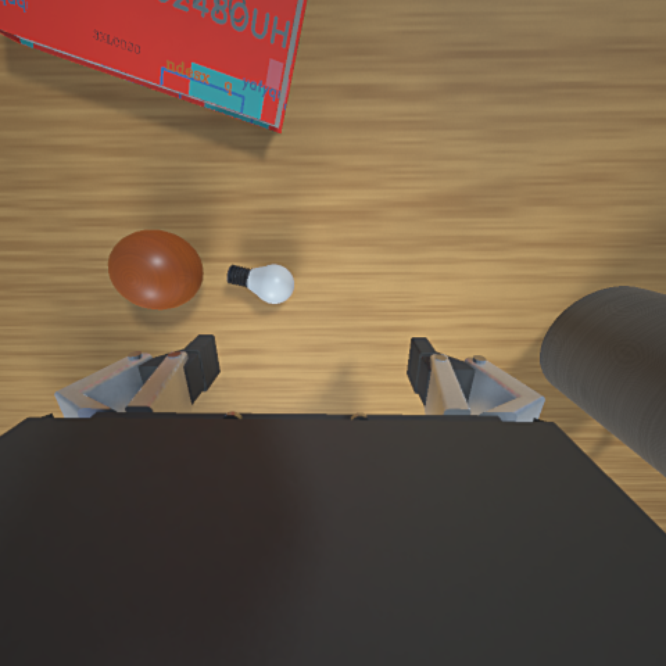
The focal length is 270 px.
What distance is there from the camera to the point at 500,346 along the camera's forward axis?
18.2cm

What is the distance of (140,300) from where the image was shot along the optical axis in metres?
0.13

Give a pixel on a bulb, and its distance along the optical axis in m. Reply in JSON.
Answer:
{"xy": [264, 282], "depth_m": 0.146}

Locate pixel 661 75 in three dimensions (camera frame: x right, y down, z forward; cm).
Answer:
(16.2, -12.8, 11.6)

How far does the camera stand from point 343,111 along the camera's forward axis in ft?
0.42

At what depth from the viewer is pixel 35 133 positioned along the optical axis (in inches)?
5.38

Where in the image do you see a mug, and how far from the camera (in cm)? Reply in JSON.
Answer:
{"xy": [650, 380], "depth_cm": 12.0}

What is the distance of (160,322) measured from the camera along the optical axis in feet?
0.60

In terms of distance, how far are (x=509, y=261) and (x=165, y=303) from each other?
0.647 ft

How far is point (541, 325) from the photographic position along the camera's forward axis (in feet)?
0.57

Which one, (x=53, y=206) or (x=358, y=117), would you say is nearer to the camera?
(x=358, y=117)

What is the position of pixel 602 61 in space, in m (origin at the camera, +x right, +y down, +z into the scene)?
(0.132, -0.133, 0.115)

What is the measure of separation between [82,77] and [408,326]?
0.22 m

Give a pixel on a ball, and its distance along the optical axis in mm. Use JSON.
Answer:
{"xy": [156, 269], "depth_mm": 127}

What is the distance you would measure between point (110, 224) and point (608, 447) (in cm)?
39.0

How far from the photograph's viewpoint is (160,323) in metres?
0.18

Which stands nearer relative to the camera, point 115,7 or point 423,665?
point 423,665

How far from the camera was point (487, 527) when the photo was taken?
0.05m

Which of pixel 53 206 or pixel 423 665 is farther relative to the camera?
pixel 53 206

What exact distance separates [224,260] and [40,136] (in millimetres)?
110
